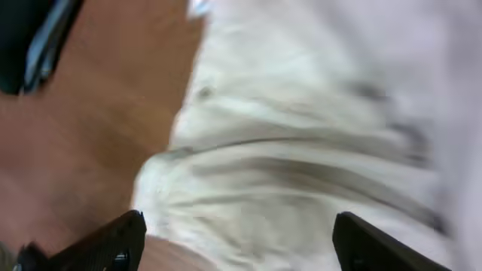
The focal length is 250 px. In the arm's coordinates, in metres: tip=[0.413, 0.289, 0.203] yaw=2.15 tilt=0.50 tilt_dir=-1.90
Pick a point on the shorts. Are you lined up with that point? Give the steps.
Shorts: at (301, 151)
Spot straight below the gripper: (295, 157)
Gap right in the picture: about 0.007 m
Gap up in the picture: about 0.007 m
Picture right, in the arm's axes = (cos(yaw), sin(yaw)) = (cos(2.15), sin(2.15)) = (-0.547, 0.837)
Picture up, in the arm's axes = (-sin(yaw), cos(yaw)) = (-0.837, -0.547)
Move = gap right * picture right + gap up * picture up = 0.007 * (-0.547, 0.837) + 0.007 * (-0.837, -0.547) = (-0.010, 0.002) m
Target = tip + move = (0.413, 0.289) + (-0.010, 0.002) = (0.403, 0.291) m
Length of the move = sqrt((-0.010)^2 + 0.002^2) = 0.010 m
Lined up (within 0.02 m)? 0.010 < 0.02, so yes
